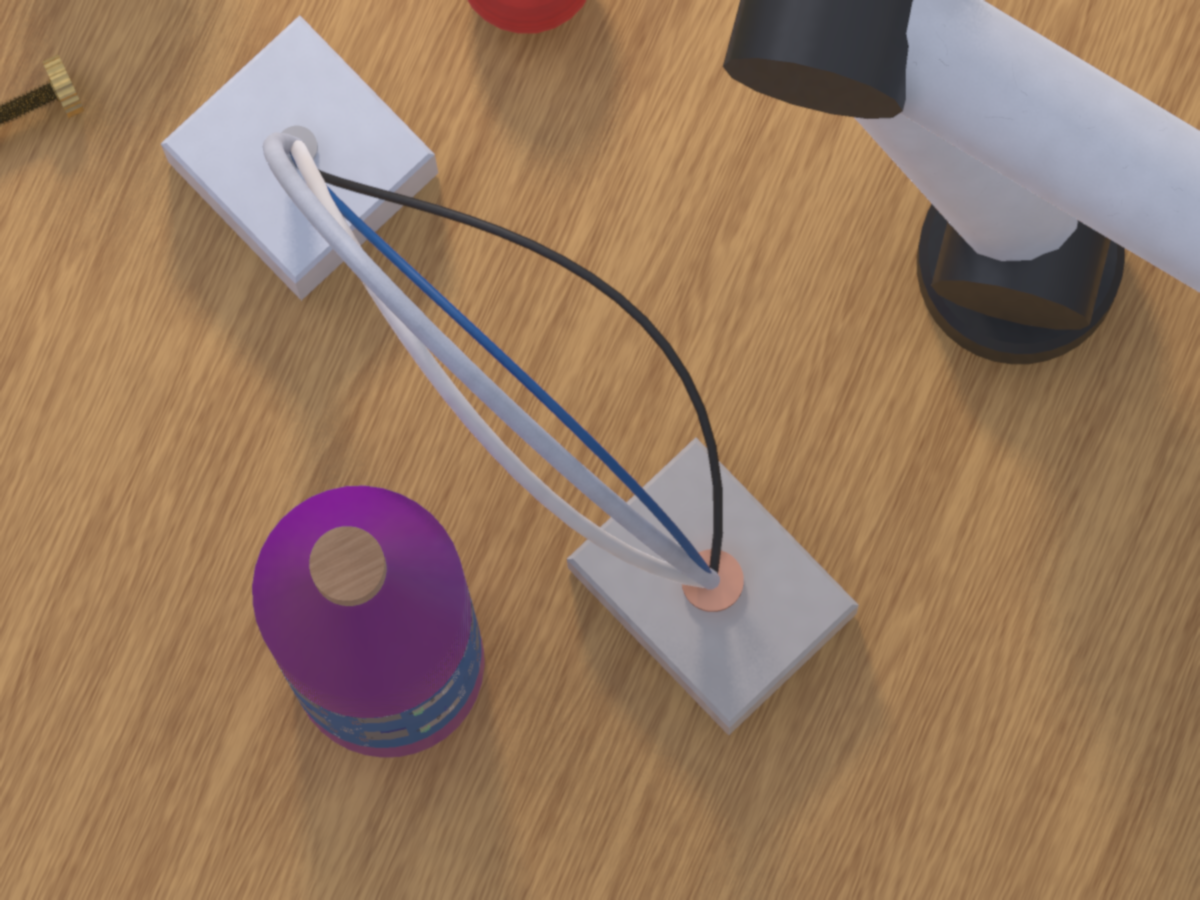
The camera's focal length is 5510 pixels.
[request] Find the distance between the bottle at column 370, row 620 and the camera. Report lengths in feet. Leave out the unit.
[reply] 7.3
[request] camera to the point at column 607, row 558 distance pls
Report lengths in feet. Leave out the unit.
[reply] 8.1
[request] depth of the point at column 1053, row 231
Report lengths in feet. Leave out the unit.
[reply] 7.8
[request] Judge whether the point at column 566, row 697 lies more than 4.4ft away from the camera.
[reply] Yes.
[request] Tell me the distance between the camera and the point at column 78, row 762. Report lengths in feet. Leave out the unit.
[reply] 8.2
